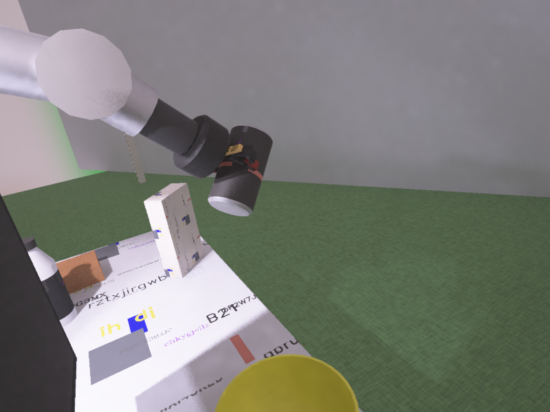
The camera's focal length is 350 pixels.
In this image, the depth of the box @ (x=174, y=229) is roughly 0.659m.
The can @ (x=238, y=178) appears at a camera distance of 0.473m.
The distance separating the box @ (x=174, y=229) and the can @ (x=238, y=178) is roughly 0.247m.
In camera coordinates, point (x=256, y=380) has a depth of 0.390m.
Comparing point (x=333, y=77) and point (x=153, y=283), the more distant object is point (x=333, y=77).
